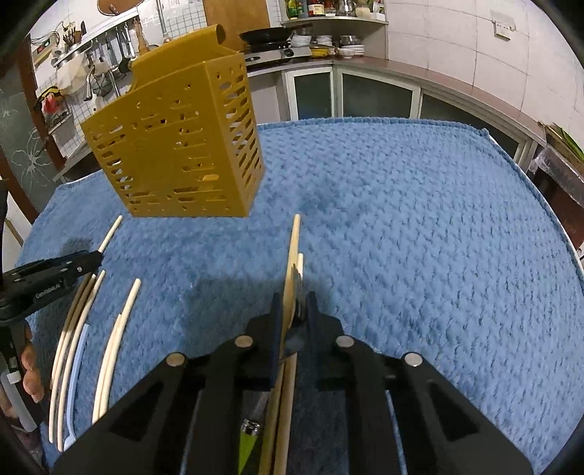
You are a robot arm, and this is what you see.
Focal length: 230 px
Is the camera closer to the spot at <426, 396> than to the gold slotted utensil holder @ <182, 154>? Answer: yes
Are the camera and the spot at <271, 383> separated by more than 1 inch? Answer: yes
